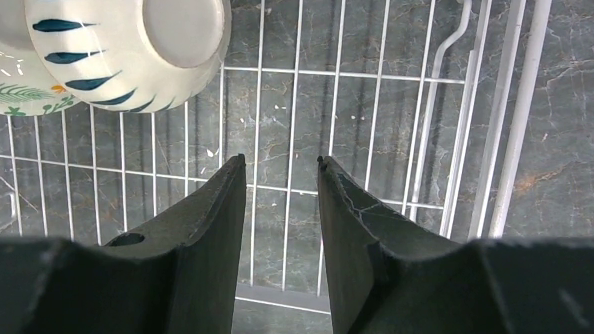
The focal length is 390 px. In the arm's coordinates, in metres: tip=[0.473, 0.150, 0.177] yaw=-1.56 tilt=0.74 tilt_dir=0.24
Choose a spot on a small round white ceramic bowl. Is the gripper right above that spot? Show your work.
Small round white ceramic bowl: pixel (129, 3)
Spot straight below the gripper: (324, 111)
Error right in the image ≈ -0.076 m
Error up in the image ≈ 0.067 m
Image right, in the arm's axes = (cos(yaw), sin(yaw)) = (cos(-1.56), sin(-1.56)) = (0.011, -1.000)
Image up, in the arm's axes = (-sin(yaw), cos(yaw)) = (1.000, 0.011)
Move = error right × image right + error up × image up = -0.076 × (0.011, -1.000) + 0.067 × (1.000, 0.011) = (0.066, 0.077) m
Goal = tip + move = (0.473, 0.150) + (0.066, 0.077) = (0.539, 0.227) m
Distance to move = √(0.066² + 0.077²) = 0.101 m
Lined up (within 0.02 m)? 0.101 ≥ 0.02, so no
